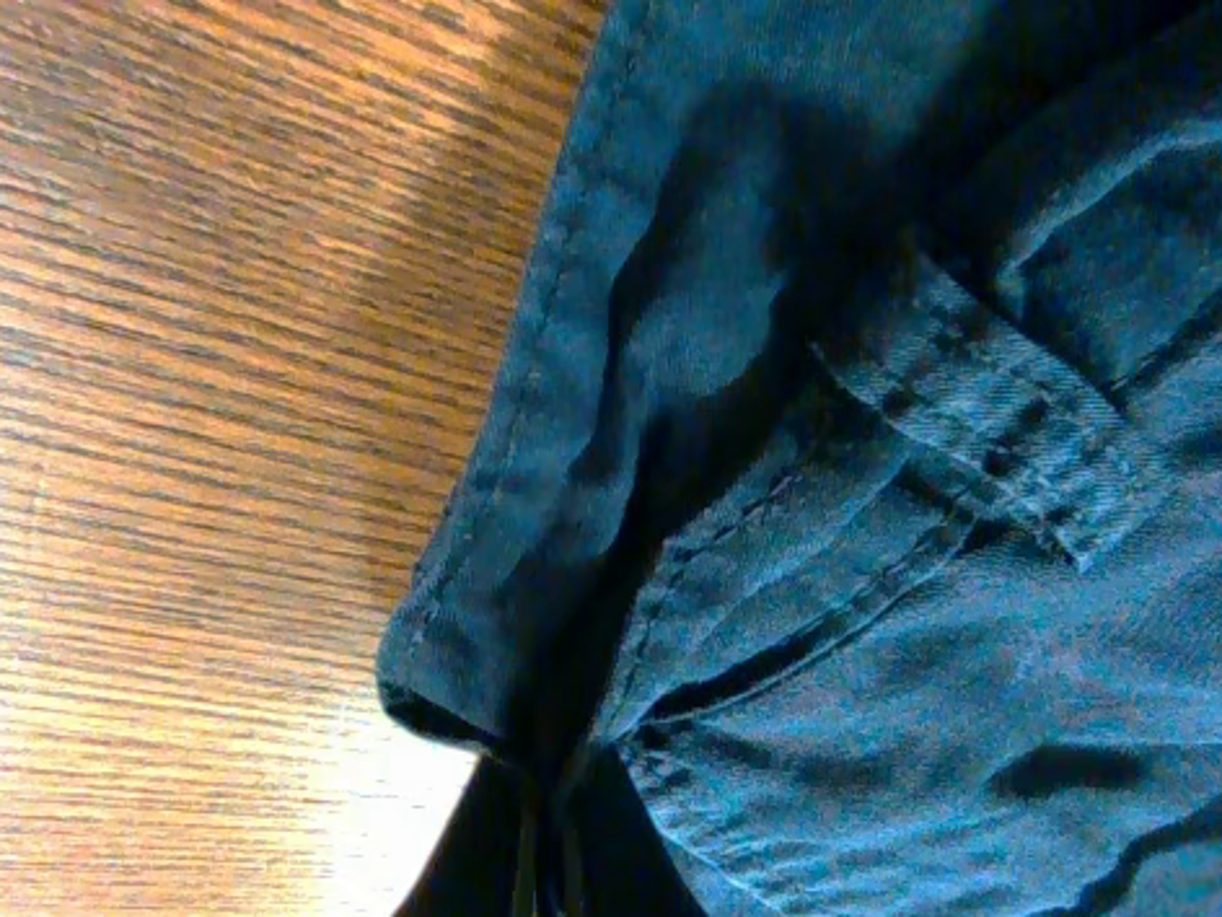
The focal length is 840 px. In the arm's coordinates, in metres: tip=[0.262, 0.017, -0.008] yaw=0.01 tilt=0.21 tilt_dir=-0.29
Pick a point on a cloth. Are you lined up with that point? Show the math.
Cloth: pixel (886, 625)
Where the gripper would land: (544, 744)
Gap right in the picture ≈ 0.039 m
Gap up in the picture ≈ 0.015 m
Picture right, in the arm's axes = (cos(yaw), sin(yaw)) = (cos(0.01), sin(0.01)) = (1.000, 0.010)
Picture up, in the arm's axes = (-sin(yaw), cos(yaw)) = (-0.010, 1.000)
Move = gap right × picture right + gap up × picture up = 0.039 × (1.000, 0.010) + 0.015 × (-0.010, 1.000) = (0.039, 0.015) m
Goal = tip + move = (0.262, 0.017) + (0.039, 0.015) = (0.301, 0.032) m
Length of the move = √(0.039² + 0.015²) = 0.042 m
Lined up (within 0.02 m)? 0.042 ≥ 0.02, so no
